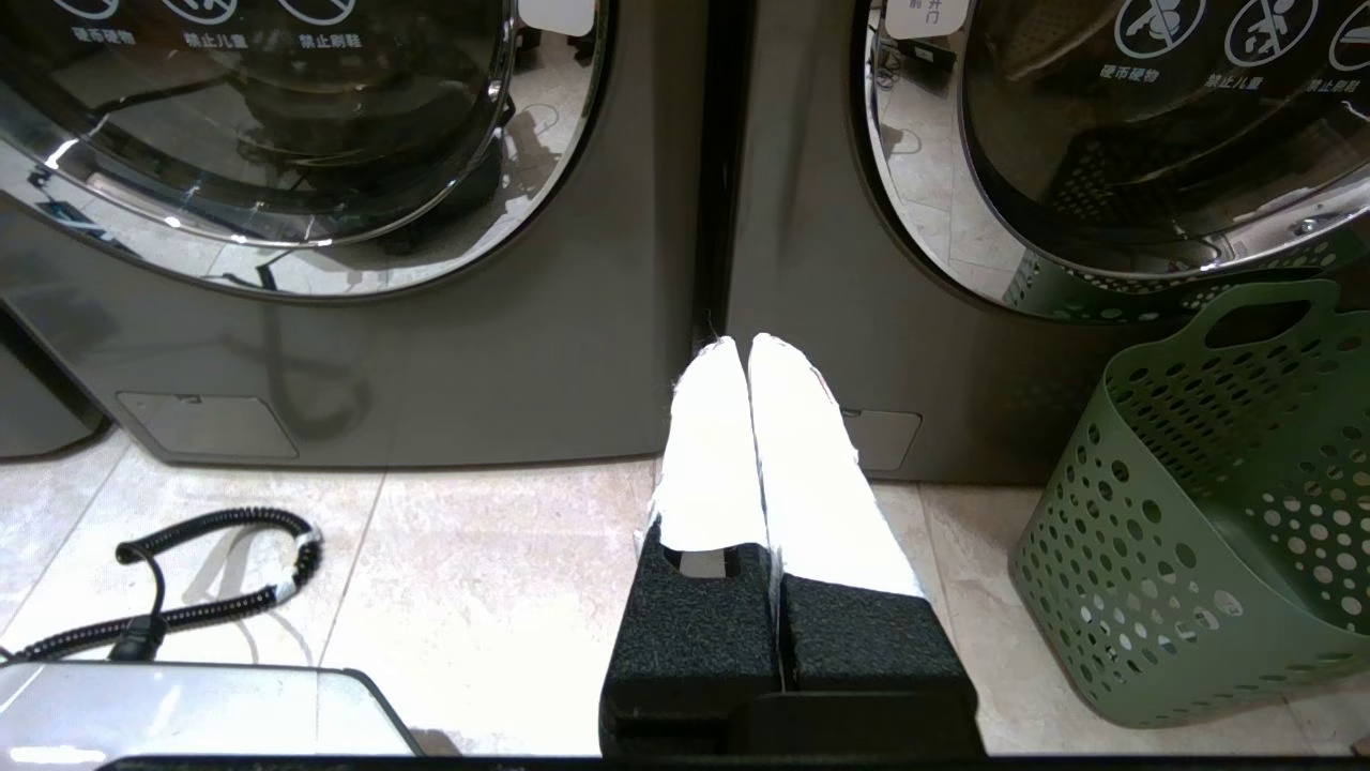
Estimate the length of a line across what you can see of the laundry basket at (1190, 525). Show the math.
True span ≈ 34.4 cm
Endpoints: (1190, 323), (1190, 717)
Apparent span = 717 − 323 = 394 px
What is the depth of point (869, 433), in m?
0.79
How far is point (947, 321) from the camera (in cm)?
65.7
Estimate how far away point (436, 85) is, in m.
0.51
